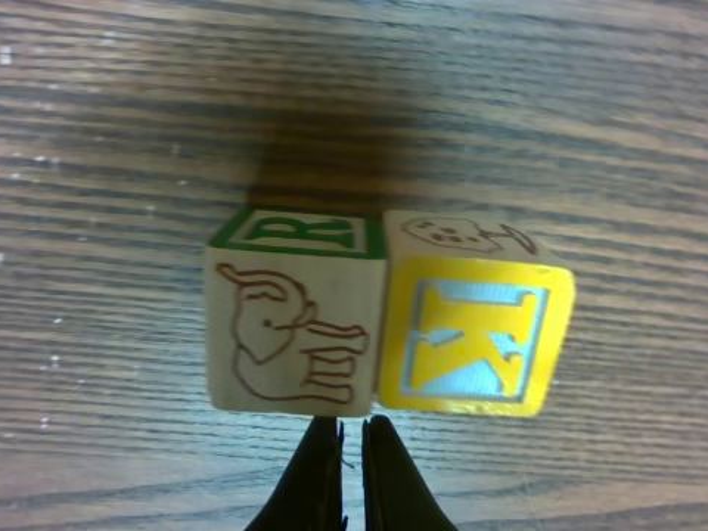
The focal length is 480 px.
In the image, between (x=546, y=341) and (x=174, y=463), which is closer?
(x=546, y=341)

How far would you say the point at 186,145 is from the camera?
0.10 m

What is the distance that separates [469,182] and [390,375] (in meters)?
0.04

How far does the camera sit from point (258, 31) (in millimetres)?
92

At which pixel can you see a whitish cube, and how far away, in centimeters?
[295, 328], 7.9 centimeters

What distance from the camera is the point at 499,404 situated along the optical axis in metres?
0.08

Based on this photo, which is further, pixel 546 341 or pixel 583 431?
pixel 583 431

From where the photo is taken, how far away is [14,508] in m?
0.13

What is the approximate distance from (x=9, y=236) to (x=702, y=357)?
6.51 inches

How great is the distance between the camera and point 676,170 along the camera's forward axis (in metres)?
0.10

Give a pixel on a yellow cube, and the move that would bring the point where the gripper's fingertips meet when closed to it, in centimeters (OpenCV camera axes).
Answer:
(478, 337), offset (1.9, -2.2, -1.5)

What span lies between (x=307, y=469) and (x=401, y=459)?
1.4 centimetres

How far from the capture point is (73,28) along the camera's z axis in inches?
3.61

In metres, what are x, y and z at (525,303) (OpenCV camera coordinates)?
(0.028, 0.006, 0.078)

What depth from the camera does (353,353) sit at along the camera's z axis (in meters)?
0.08

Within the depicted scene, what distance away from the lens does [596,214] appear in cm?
10.4

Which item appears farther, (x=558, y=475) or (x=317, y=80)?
(x=558, y=475)

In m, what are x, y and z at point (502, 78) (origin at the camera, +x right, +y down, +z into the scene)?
(0.030, -0.037, 0.094)

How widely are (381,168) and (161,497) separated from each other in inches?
4.16
